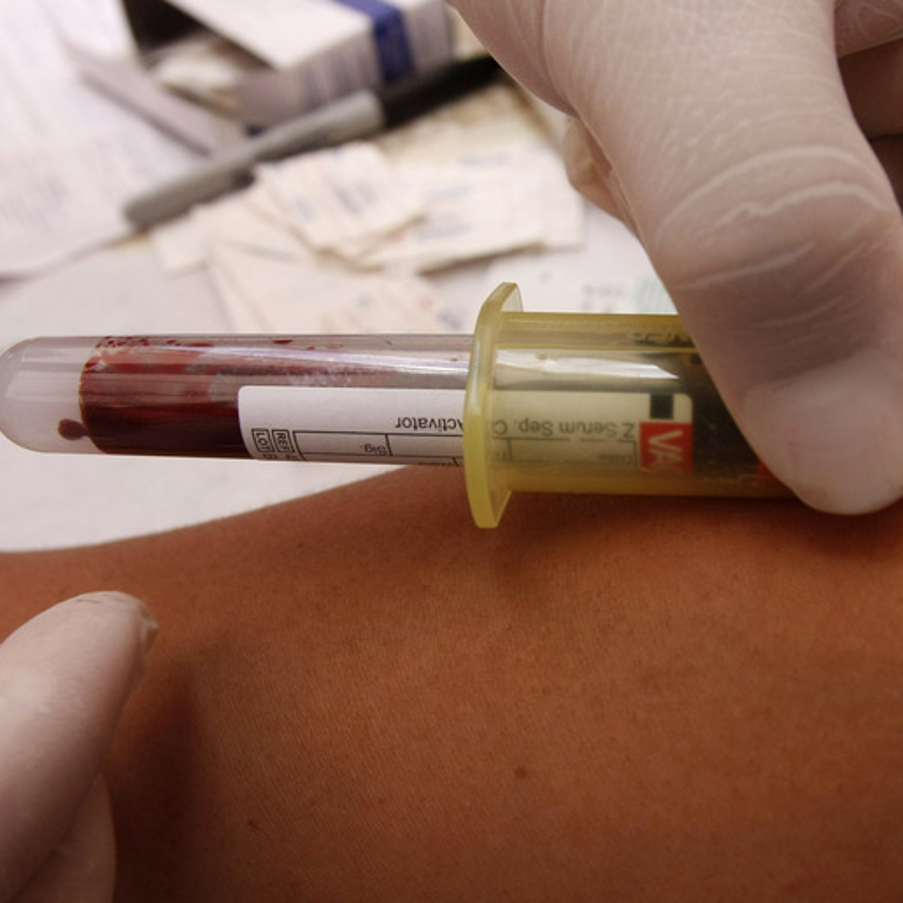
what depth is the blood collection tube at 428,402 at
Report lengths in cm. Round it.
14

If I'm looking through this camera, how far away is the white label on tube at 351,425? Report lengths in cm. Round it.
14

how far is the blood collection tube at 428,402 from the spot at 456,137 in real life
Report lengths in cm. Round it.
17

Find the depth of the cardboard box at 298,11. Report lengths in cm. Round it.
29

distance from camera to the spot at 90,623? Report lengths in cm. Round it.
14

